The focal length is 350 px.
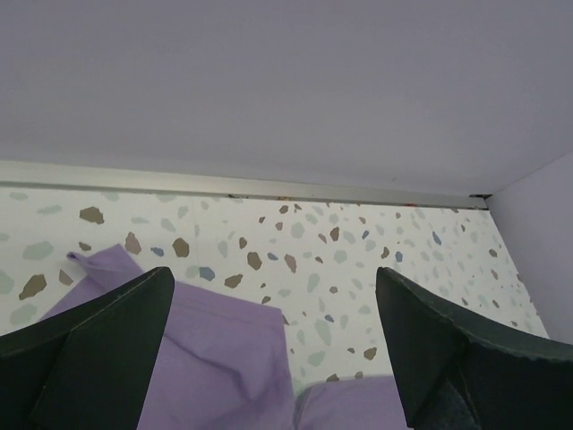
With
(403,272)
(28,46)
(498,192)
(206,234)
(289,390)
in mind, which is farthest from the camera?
(498,192)

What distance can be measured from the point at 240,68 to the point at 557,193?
560 millimetres

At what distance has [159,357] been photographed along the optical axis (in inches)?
10.53

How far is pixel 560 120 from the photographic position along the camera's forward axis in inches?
17.47

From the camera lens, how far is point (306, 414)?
29.9cm

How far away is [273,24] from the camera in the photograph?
0.235 metres

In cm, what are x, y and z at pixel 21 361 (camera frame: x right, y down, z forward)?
(-5.1, 2.7, 6.5)

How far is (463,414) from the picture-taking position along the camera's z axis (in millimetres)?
76

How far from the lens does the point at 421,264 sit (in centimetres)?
45.4

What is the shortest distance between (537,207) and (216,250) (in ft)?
1.805

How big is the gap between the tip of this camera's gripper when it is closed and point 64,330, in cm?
8.1

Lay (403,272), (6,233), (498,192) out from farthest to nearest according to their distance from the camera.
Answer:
(498,192)
(403,272)
(6,233)

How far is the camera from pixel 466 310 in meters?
0.096

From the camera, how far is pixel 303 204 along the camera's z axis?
0.408 metres

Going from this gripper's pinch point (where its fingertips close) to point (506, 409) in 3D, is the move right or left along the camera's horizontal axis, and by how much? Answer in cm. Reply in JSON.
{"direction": "right", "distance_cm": 4.6}

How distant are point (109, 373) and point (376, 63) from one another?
0.284 m

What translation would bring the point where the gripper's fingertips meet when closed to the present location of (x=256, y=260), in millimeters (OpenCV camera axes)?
(-27, 17, 198)

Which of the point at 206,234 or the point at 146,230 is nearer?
the point at 146,230

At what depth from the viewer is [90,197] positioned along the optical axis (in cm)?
29.9

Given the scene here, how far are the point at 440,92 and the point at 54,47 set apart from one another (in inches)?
12.65

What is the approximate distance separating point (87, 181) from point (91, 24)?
6.03 inches

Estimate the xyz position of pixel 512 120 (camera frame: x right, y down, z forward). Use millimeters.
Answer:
(267, -118, 419)

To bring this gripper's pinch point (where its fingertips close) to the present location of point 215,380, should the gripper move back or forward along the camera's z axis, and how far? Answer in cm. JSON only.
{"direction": "forward", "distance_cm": 13.0}

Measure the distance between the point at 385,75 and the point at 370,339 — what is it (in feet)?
0.848

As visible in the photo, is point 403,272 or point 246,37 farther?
point 403,272

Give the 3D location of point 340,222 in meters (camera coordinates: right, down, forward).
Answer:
(0.058, 0.006, 0.421)

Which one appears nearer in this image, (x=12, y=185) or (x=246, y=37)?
(x=246, y=37)
